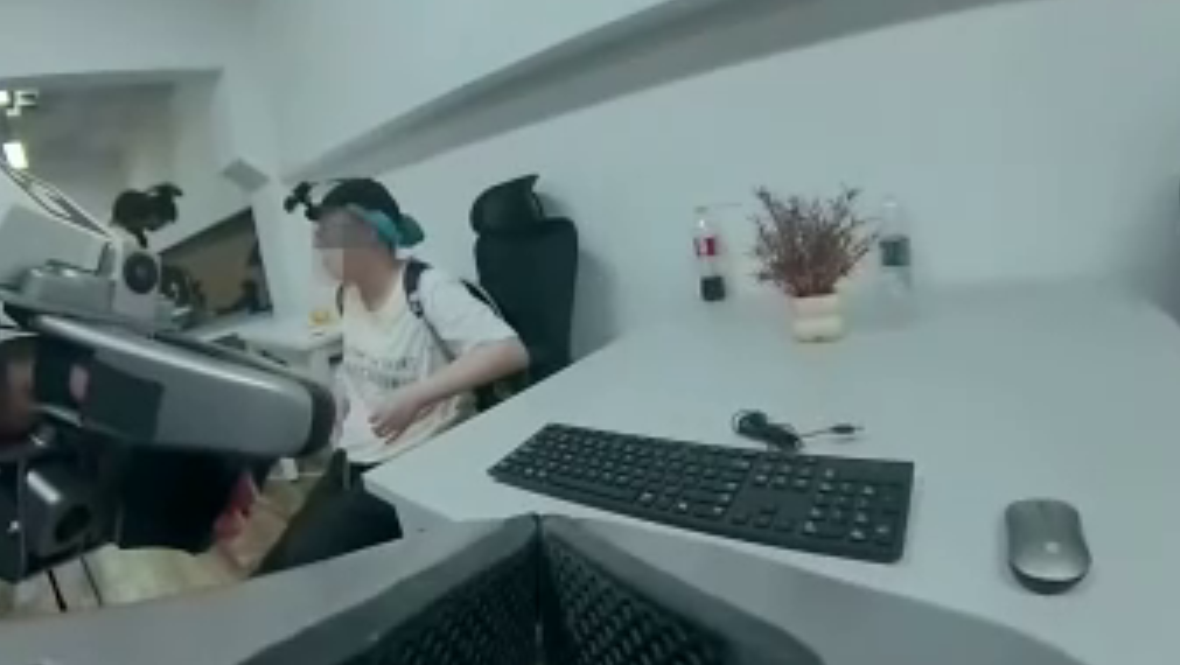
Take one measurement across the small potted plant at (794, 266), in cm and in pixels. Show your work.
Real size ~ 17.2 cm
Edges: (758, 266), (859, 266)
Apparent size = 859 - 758 = 101 px
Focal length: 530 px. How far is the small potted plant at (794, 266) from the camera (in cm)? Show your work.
Distance from the camera = focal length * real size / apparent size = 530 * 17.2 / 101 = 90.3 cm
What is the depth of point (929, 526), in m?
0.353
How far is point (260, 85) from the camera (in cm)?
246.4
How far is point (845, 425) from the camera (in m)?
0.526
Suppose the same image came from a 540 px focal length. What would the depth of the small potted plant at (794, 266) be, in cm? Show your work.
Distance from the camera = focal length * real size / apparent size = 540 * 17.2 / 101 = 92.0 cm
